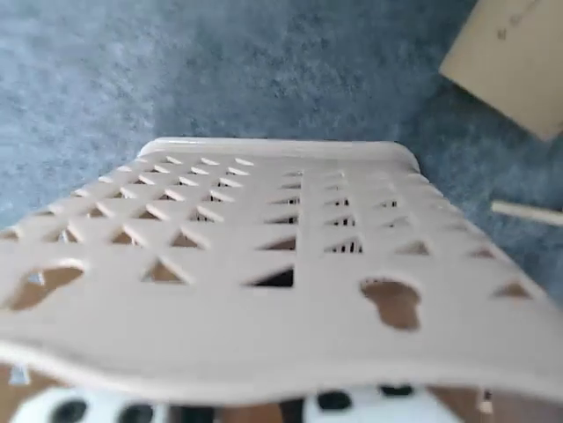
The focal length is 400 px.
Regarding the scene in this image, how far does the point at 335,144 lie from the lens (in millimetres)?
206

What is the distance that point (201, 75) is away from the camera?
210 millimetres

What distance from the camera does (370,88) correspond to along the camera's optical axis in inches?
7.91

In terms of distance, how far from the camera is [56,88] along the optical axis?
21.9 cm

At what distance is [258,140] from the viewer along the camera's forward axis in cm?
20.9

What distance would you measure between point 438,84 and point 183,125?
0.441 ft

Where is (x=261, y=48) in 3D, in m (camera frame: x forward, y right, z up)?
(0.202, -0.010, 0.083)

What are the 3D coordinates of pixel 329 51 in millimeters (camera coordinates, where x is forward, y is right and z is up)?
(198, 24, 80)

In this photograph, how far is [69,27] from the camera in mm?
209

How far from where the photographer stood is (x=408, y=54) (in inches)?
7.59

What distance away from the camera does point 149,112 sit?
0.719 ft

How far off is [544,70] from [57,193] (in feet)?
0.817

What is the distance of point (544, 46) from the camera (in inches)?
5.44

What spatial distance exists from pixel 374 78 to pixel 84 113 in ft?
0.518

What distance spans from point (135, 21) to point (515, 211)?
0.220 m

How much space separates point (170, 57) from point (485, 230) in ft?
0.628

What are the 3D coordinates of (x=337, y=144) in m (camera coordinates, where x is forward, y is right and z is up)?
(0.206, 0.029, 0.035)

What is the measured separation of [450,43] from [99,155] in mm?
194
